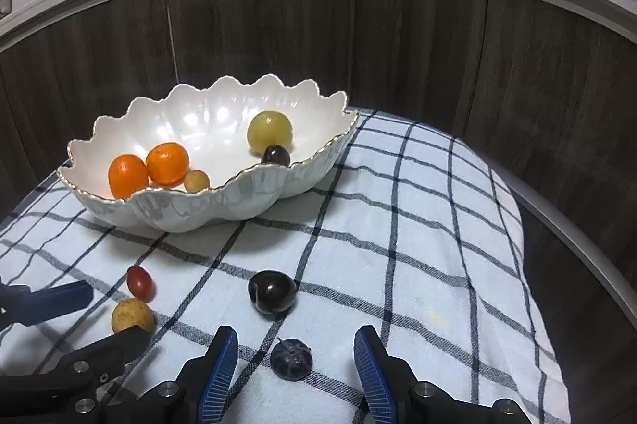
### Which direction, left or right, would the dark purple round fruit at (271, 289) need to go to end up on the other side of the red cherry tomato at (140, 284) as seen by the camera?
Left

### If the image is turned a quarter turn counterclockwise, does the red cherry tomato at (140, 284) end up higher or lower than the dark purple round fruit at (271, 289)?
Lower

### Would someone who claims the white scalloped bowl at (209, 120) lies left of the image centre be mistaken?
No

